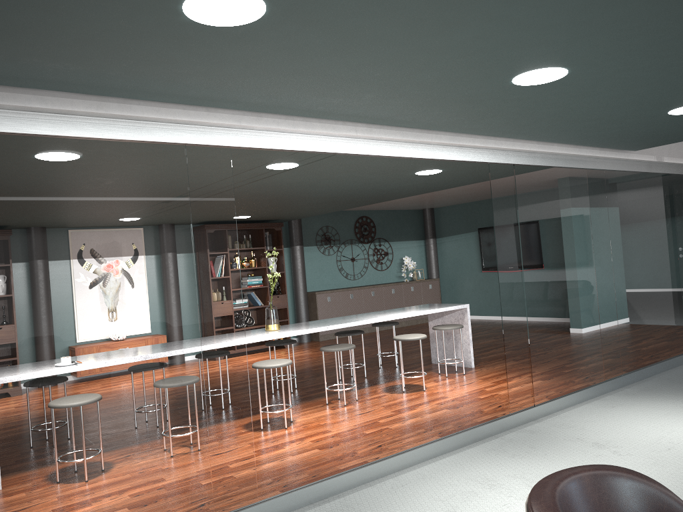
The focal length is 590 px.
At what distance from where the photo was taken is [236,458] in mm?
2899

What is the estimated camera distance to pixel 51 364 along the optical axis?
2420mm

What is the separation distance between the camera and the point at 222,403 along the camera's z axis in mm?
2873

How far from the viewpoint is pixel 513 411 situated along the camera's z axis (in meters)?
4.21

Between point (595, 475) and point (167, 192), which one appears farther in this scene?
point (167, 192)

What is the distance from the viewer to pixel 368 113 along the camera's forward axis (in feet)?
10.3

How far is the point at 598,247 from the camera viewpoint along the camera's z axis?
5001 mm

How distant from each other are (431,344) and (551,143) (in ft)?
10.3

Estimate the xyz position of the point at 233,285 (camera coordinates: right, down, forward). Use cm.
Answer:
(-54, 14, 295)

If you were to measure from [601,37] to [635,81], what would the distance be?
81cm

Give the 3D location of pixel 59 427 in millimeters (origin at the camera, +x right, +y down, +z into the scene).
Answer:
(-1156, 702, 2426)

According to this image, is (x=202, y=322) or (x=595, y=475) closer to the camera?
(x=595, y=475)

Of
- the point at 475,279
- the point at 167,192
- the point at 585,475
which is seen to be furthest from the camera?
the point at 475,279

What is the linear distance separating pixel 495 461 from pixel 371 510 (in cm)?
95

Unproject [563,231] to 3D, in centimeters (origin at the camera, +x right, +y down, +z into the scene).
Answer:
(177, -19, 470)

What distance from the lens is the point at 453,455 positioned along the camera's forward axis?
368 cm

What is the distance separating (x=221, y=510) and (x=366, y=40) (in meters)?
2.22

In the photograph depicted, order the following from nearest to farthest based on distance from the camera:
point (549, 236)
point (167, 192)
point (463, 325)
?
point (167, 192)
point (549, 236)
point (463, 325)

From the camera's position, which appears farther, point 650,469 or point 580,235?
point 580,235

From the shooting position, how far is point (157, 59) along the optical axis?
2.12 m

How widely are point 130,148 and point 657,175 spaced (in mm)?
5058

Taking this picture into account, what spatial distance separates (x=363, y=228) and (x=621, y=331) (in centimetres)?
635

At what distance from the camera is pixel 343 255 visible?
10.7m
